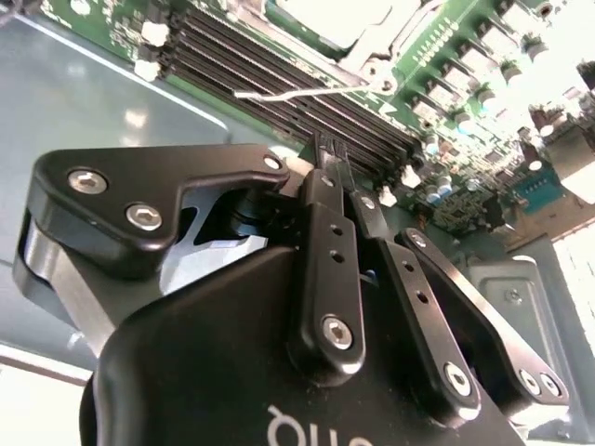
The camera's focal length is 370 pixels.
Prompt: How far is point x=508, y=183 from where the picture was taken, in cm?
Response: 21.9

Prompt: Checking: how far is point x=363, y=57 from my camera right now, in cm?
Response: 16.9

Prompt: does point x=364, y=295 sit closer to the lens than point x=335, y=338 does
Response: nope

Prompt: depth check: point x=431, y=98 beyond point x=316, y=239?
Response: yep

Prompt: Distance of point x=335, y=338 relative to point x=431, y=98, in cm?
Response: 15.5

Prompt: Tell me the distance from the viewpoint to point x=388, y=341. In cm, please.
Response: 8.3

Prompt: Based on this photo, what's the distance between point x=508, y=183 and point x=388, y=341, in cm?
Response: 18.0

